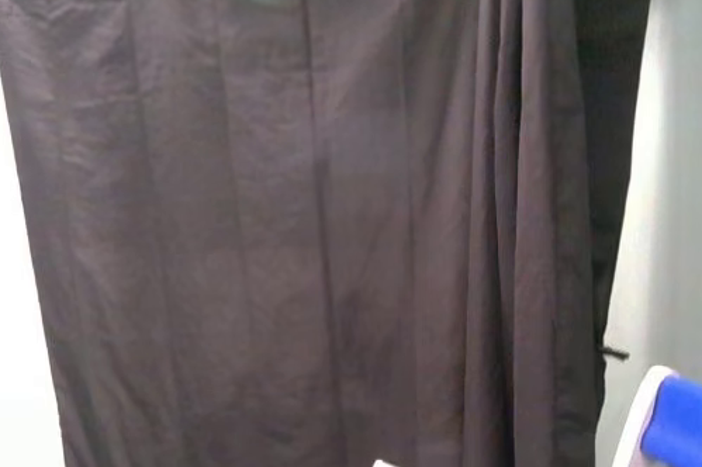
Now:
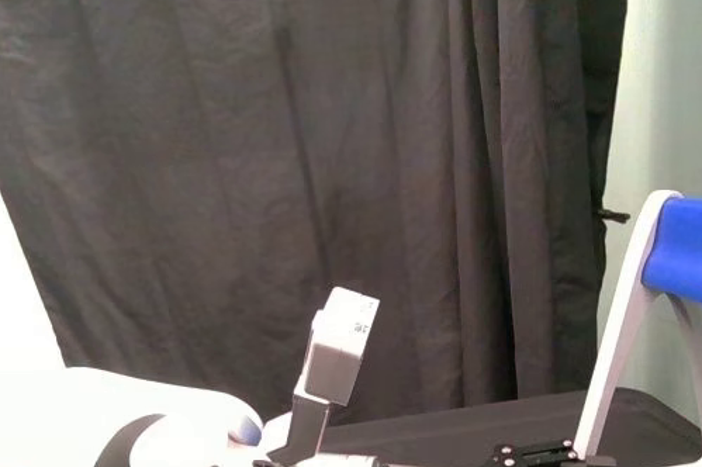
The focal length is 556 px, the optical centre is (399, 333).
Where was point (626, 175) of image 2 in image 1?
[627, 318]
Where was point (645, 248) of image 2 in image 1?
[644, 419]
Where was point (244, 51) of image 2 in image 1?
[284, 176]
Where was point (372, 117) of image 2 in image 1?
[394, 244]
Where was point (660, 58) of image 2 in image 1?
[659, 218]
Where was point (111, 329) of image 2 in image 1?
[118, 416]
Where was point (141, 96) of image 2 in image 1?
[184, 204]
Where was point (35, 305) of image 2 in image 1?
[47, 384]
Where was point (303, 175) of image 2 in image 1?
[324, 289]
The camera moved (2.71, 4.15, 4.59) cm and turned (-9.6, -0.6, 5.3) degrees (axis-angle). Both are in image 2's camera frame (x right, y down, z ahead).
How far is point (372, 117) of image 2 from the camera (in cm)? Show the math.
Match in image 1: (394, 244)
Lens distortion: small
Corrected for the turn = (394, 244) rotated by (9.6, 0.6, -5.3) degrees = (387, 146)
Parallax in y = 146 - 117 = 29 px
Pixels from centre = 146 - 333 = -187 px
Depth = (focal length × move down - pixels from centre × move ahead) / parallax = (556 × 4.15 - (-187) × 4.59) / 29 = (2307.4 - (-858.33)) / 29 = 3165.73 / 29 = 109.2 cm
